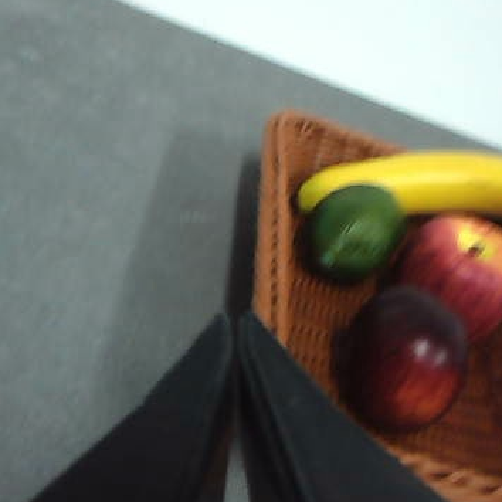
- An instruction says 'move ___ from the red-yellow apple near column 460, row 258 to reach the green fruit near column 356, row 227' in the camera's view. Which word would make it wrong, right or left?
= right
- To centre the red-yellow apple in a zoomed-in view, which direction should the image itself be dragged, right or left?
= left
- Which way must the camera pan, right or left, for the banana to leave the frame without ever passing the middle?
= left
